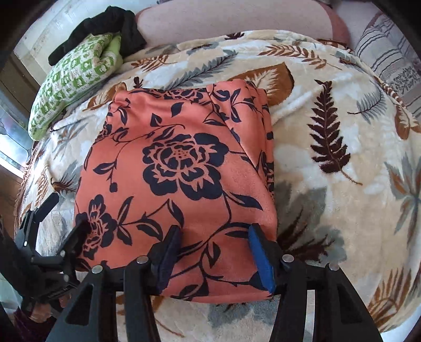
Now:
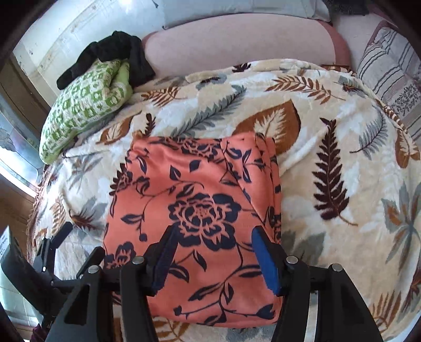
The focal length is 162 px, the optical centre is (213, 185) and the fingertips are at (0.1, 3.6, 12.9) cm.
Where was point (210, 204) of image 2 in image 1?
[191, 145]
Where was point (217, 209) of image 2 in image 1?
[199, 149]
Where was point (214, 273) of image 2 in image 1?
[194, 229]
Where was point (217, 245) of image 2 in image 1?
[198, 192]
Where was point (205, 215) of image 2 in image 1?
[184, 157]
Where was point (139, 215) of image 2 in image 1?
[111, 163]
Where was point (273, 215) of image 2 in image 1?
[265, 163]
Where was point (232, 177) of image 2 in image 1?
[218, 117]
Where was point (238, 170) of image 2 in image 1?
[226, 111]
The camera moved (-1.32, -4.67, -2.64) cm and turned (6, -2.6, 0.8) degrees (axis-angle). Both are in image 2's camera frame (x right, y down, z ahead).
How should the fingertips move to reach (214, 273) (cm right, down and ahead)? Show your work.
In image 1: (194, 229)
Lens distortion: too large to triangulate
Depth ≈ 13.8 cm
Right of the camera ≈ 0.1 cm
Down from the camera ≈ 8.4 cm
From the fingertips = (right, down, depth) − fingertips = (0.1, 8.4, 13.8) − (0.1, 3.6, 12.9) = (0.0, 4.8, 0.9) cm
Is that point where the fingertips would close? no
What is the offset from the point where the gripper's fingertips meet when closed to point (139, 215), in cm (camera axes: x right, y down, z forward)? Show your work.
In image 1: (111, 163)
Lens distortion: too large to triangulate
Depth ≈ 18.5 cm
Right of the camera ≈ -9.2 cm
Down from the camera ≈ 3.7 cm
From the fingertips = (right, down, depth) − fingertips = (-9.2, 3.7, 18.5) − (0.1, 3.6, 12.9) = (-9.3, 0.1, 5.6) cm
Is that point where the fingertips would close? no
